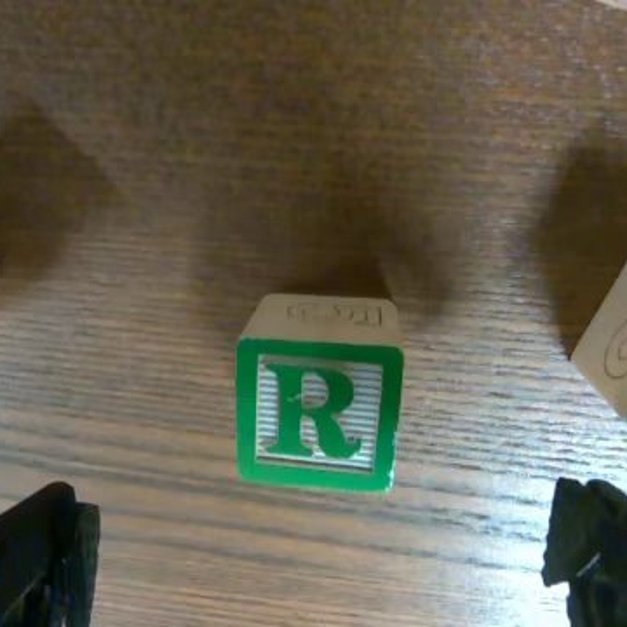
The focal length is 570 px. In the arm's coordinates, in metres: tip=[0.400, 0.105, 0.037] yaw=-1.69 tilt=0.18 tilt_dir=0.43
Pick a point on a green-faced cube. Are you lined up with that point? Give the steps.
Green-faced cube: at (319, 349)
Where the gripper would land: (300, 470)
Error right in the image: about 0.003 m
Error up in the image: about 0.026 m
Image right, in the arm's axes = (cos(yaw), sin(yaw)) = (cos(-1.69), sin(-1.69)) = (-0.119, -0.993)
Image up, in the arm's axes = (-sin(yaw), cos(yaw)) = (0.993, -0.119)
Move = error right * image right + error up * image up = 0.003 * (-0.119, -0.993) + 0.026 * (0.993, -0.119) = (0.025, -0.006) m
Target = tip + move = (0.400, 0.105) + (0.025, -0.006) = (0.425, 0.099) m
Length of the move = sqrt(0.025^2 + (-0.006)^2) = 0.026 m
Lined up (within 0.02 m)? 0.026 >= 0.02, so no
